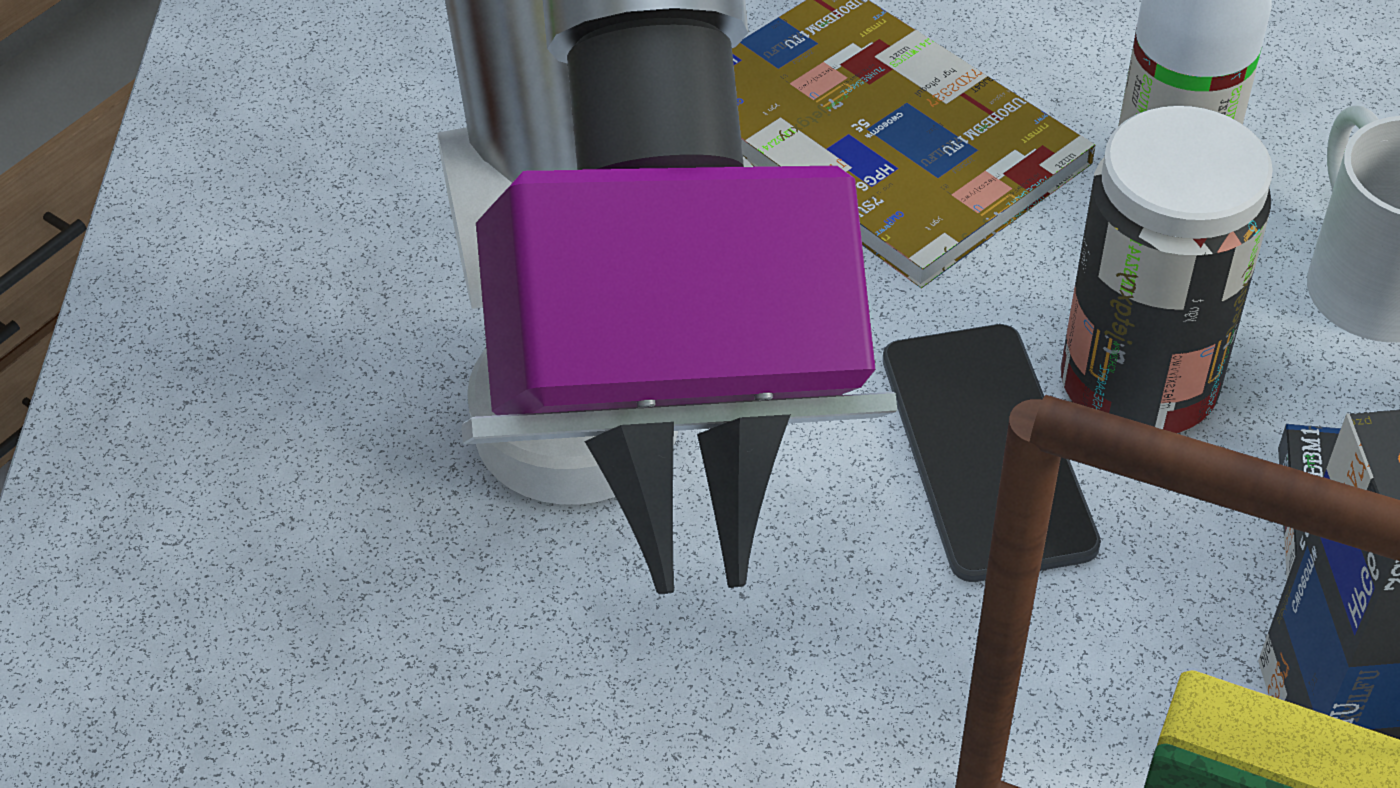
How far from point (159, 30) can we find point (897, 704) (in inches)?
24.24

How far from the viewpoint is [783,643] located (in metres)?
0.856

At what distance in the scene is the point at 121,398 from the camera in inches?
37.77

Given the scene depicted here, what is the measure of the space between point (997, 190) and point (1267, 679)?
30.6cm

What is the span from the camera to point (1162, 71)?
0.925 metres

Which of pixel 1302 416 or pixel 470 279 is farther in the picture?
pixel 1302 416

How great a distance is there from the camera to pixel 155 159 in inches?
42.15

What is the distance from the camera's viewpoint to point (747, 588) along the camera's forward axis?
87.6cm

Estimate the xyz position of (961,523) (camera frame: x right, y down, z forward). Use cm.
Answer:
(12.0, 5.9, 88.5)

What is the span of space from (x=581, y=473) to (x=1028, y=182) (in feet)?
0.986

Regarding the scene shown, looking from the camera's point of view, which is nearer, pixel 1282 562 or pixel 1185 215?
pixel 1185 215

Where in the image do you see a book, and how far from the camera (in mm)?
[899,130], 1046 mm

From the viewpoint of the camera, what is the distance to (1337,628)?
74.0 centimetres

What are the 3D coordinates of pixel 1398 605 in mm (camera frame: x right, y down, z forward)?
(252, 76, 700)

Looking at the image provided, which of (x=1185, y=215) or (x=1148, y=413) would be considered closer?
(x=1185, y=215)

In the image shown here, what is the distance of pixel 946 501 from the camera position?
35.18 inches

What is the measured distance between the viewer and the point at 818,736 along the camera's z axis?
2.710ft

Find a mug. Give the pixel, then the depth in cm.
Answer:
(1361, 228), 91.8 cm

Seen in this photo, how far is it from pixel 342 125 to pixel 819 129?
26.7cm
